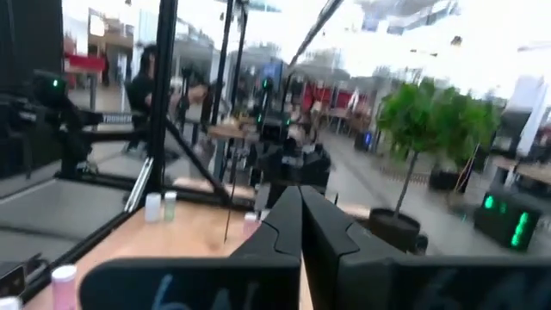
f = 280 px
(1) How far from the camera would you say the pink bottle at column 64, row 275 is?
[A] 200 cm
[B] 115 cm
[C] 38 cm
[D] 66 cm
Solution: C
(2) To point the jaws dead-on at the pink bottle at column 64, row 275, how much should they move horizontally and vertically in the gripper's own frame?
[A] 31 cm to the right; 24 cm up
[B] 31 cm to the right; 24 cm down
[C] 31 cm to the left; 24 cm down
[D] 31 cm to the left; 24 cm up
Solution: C
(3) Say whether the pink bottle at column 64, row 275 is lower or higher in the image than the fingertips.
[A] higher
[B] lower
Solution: B
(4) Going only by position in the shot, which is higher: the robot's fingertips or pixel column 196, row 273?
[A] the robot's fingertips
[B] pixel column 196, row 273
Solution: A
